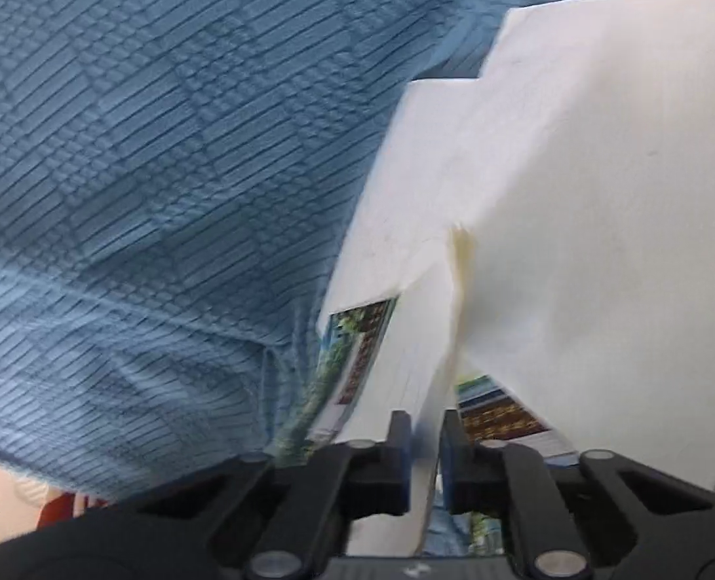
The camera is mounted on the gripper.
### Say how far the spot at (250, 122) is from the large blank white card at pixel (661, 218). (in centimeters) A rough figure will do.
The distance is about 24 cm.

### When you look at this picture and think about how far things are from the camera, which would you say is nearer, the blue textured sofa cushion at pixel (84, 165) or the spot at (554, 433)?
That would be the spot at (554, 433).

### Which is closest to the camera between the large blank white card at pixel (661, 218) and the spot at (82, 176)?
Pretty sure it's the large blank white card at pixel (661, 218).

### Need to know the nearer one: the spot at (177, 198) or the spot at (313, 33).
The spot at (313, 33), by the look of it.

